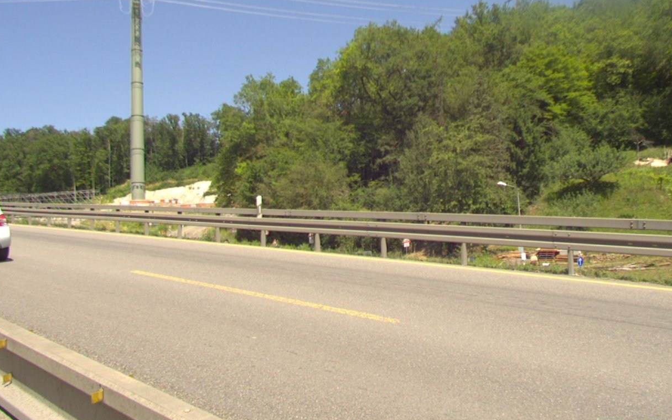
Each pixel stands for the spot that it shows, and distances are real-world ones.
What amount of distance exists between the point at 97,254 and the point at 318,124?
6265 centimetres

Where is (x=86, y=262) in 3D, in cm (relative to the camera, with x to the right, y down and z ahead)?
(-513, 103, 1160)

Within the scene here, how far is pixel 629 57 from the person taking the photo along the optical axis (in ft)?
208

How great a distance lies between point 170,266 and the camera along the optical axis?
416 inches

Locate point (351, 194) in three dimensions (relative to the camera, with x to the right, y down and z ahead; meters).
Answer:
(1.90, -1.79, 65.56)

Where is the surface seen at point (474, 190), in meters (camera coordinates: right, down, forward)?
(12.38, -1.69, 48.85)

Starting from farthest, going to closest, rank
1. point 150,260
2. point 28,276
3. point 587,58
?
point 587,58 → point 150,260 → point 28,276

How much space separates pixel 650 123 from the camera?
5826cm

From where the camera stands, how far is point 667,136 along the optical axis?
5638cm

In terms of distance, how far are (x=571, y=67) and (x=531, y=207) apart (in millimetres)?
20495

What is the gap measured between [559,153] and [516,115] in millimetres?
7862

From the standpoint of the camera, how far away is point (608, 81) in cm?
6309

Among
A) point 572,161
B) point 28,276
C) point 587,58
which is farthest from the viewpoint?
point 587,58

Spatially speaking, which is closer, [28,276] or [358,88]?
[28,276]

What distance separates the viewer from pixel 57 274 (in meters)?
10.0

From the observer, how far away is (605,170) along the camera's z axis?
49840 millimetres

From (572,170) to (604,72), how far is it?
24.0 meters

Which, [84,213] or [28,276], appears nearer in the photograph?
[28,276]

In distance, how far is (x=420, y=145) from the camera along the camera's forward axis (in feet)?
174

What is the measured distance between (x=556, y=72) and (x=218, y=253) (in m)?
59.3

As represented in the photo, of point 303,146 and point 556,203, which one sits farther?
point 303,146

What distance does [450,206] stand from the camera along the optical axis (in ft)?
159

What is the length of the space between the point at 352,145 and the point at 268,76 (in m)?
16.5
